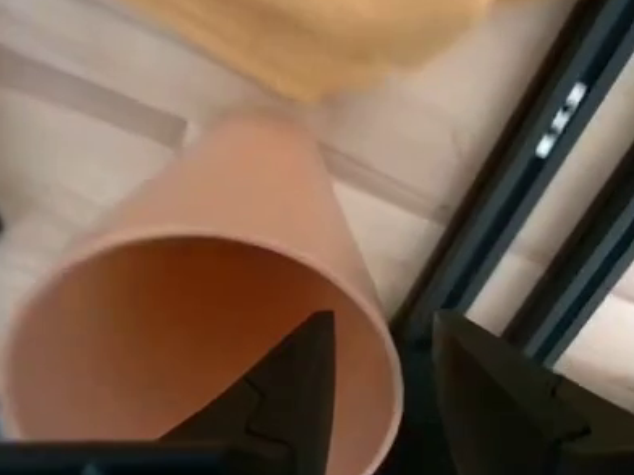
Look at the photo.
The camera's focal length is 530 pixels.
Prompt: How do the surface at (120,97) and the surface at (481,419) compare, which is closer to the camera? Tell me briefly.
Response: the surface at (481,419)

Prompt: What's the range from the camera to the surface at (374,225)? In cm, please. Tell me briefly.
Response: Approximately 23.0 centimetres.

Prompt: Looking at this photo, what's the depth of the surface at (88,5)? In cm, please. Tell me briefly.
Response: About 19.0 centimetres from the camera.

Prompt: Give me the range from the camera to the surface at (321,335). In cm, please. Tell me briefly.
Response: Around 9.2 centimetres.

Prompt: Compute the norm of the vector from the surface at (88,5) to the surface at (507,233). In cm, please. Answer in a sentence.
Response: That's roughly 18.1 centimetres.

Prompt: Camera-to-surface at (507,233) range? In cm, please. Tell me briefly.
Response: 21.6 centimetres, roughly.

